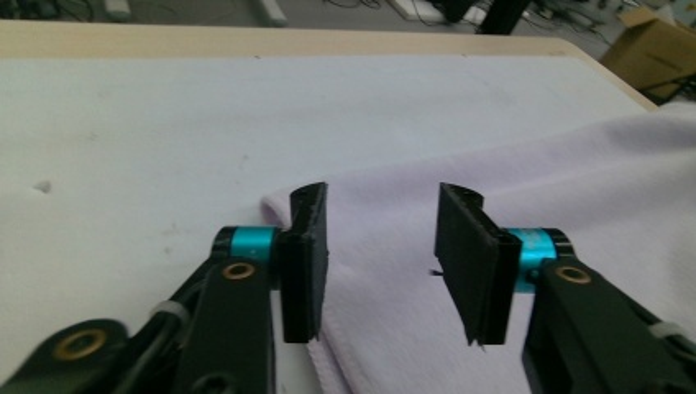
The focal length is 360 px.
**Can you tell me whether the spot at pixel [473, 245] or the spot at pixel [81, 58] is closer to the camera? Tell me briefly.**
The spot at pixel [473, 245], by the look of it.

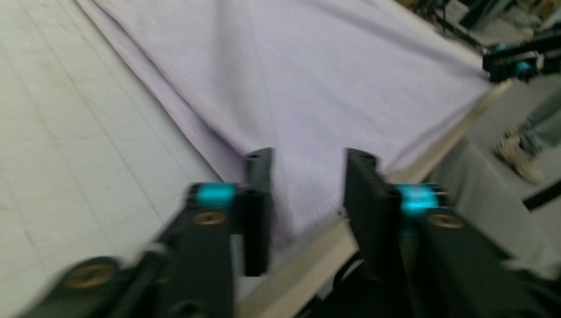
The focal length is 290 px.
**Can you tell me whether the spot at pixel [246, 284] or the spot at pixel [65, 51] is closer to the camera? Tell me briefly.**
The spot at pixel [246, 284], by the look of it.

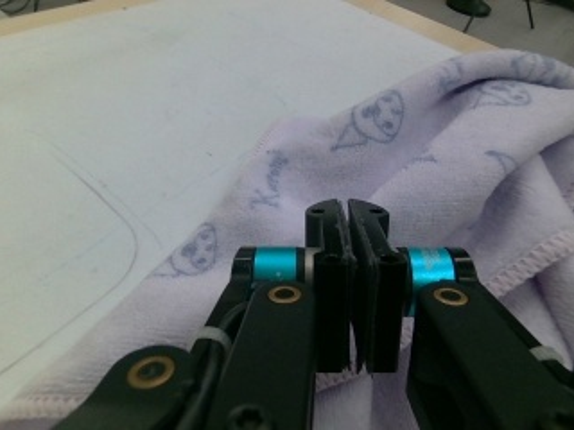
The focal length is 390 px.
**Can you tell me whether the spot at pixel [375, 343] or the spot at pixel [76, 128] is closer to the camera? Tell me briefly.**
The spot at pixel [375, 343], by the look of it.

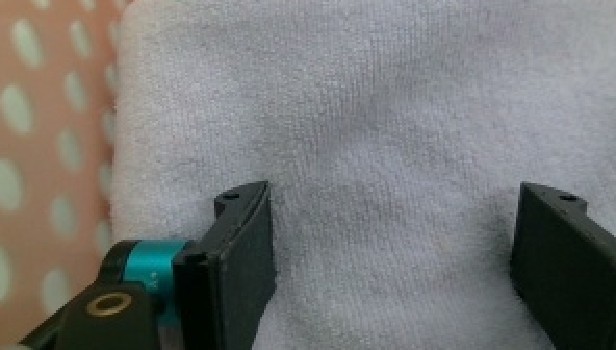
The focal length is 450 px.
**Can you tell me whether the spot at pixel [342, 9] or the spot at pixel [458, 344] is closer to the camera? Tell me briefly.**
The spot at pixel [458, 344], by the look of it.

